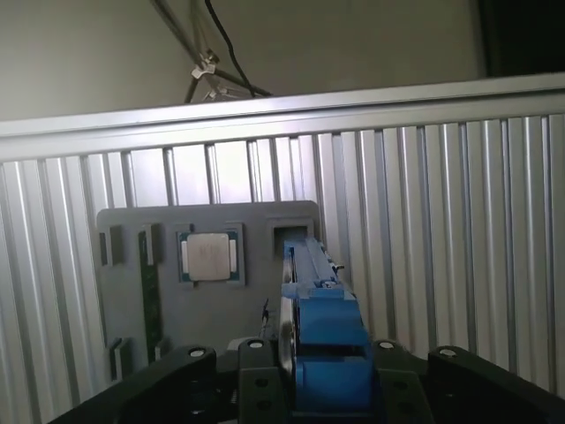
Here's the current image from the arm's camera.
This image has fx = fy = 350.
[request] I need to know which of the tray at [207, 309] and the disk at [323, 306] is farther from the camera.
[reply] The tray
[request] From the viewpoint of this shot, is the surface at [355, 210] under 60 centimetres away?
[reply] Yep
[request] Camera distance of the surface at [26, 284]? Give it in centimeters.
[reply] 32.9 centimetres
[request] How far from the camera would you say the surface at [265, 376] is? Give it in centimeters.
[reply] 9.4 centimetres
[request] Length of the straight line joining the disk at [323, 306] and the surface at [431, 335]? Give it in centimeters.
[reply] 26.9 centimetres
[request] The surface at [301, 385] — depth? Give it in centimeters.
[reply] 10.4 centimetres
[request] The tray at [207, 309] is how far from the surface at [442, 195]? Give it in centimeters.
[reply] 24.6 centimetres
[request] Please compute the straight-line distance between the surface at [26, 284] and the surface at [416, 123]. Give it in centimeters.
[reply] 39.9 centimetres
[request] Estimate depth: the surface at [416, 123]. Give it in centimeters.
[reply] 32.8 centimetres
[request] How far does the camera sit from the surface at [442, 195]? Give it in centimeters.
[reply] 33.2 centimetres
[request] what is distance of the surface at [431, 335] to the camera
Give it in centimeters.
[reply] 33.7 centimetres
